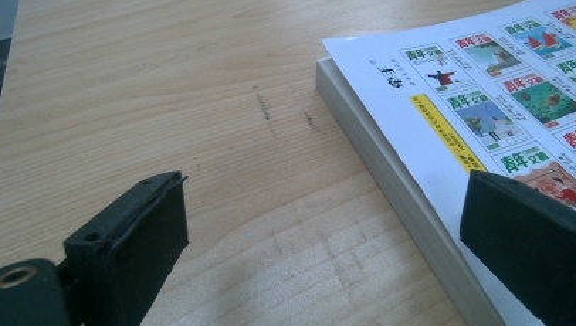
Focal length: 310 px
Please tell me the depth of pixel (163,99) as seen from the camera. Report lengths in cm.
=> 18.2 cm
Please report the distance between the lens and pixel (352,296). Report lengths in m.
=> 0.117 m
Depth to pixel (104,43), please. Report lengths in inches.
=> 8.6 in
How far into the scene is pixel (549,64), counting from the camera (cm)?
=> 15.5 cm
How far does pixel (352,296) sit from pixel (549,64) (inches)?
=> 6.0 in
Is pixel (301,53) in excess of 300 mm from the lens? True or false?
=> false
